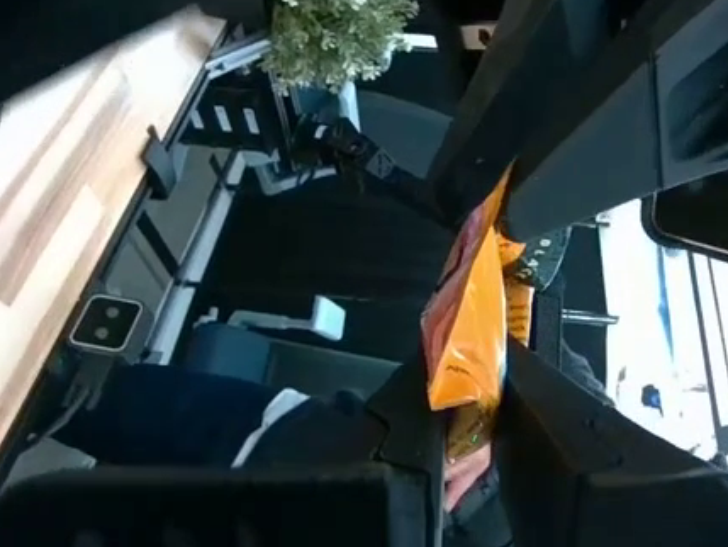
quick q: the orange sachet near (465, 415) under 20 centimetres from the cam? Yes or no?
yes
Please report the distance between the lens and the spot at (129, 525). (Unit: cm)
3.7
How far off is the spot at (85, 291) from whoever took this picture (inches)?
18.1
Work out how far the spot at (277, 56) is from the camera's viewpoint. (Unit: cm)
54.5
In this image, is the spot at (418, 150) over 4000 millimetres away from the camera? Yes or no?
no
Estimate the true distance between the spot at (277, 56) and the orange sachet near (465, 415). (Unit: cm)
52.9
